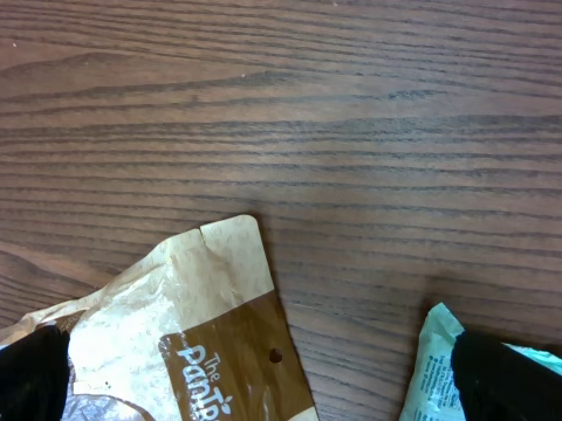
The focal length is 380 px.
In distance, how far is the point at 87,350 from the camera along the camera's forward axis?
183 mm

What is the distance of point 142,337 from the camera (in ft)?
0.59

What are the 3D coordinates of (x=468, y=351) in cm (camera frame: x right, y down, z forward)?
(4.4, 3.3, 8.9)

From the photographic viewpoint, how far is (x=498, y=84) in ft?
0.59

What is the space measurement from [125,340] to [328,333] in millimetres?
102

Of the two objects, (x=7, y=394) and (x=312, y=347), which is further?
(x=312, y=347)

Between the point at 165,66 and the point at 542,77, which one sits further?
the point at 165,66

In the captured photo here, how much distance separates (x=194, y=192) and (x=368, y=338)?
120 mm

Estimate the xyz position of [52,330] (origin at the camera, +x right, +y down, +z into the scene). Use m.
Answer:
(-0.054, 0.028, 0.087)

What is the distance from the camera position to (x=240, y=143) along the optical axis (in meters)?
0.20

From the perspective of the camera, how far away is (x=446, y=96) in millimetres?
183

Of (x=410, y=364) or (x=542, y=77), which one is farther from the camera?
(x=410, y=364)

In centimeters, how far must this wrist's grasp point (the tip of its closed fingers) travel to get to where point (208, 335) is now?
9.5

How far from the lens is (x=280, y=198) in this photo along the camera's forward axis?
199 millimetres

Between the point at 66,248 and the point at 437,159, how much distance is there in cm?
21.2

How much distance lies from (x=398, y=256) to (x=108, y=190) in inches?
6.42

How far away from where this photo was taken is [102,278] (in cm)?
22.0

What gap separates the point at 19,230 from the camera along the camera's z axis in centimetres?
22.5

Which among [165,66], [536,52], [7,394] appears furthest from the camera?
[165,66]

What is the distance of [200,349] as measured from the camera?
7.08 inches

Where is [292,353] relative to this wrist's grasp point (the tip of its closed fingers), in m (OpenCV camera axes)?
(0.008, 0.043, 0.109)

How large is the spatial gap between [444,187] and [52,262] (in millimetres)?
224

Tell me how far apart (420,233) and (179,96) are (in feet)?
0.47

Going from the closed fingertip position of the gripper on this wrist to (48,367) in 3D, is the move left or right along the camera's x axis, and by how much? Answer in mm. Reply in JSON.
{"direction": "left", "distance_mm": 50}

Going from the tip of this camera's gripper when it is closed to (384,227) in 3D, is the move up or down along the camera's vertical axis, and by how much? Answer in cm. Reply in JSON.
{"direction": "up", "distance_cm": 2.6}

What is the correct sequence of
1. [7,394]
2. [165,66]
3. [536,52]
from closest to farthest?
[7,394], [536,52], [165,66]

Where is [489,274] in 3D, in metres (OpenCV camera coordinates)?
(0.102, 0.031, 0.187)
